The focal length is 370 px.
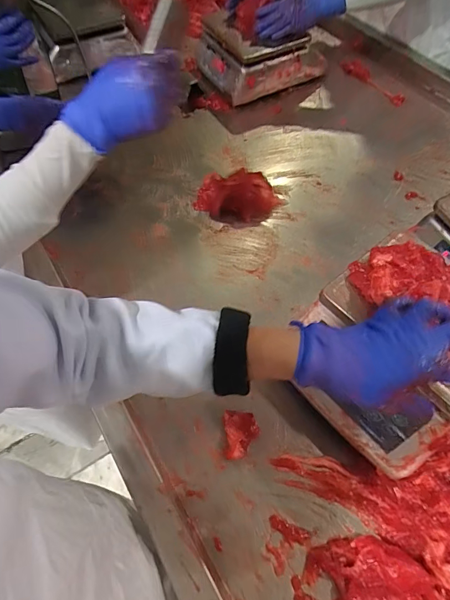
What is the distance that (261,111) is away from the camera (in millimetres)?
887

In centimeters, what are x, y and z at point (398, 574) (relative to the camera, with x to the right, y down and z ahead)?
(18.8, 29.7, 40.6)

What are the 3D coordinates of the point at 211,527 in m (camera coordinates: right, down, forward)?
(-0.016, 0.277, 0.457)

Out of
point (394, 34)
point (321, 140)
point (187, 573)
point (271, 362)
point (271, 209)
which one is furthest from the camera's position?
point (394, 34)

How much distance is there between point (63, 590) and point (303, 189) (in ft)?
2.399

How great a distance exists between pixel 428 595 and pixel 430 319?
0.318m

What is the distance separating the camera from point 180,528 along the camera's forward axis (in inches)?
16.95

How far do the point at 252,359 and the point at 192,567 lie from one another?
260mm

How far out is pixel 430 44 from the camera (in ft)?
3.019

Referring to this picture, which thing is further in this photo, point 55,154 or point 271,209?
point 271,209

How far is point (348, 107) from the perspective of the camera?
0.879 meters

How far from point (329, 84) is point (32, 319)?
91.0 centimetres

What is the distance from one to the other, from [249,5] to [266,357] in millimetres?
909

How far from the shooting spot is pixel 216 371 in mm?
333

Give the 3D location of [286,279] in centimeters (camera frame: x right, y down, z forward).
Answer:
(10.8, -3.6, 65.6)

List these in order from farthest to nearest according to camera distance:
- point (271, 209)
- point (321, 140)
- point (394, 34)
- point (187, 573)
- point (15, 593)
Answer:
point (394, 34)
point (321, 140)
point (271, 209)
point (187, 573)
point (15, 593)

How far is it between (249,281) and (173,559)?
405 millimetres

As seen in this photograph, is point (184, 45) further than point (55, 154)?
Yes

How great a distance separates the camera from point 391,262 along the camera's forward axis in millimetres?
444

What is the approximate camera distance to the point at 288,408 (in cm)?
54.4

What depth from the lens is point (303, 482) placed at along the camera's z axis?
19.17 inches

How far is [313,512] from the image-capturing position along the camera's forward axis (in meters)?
0.469
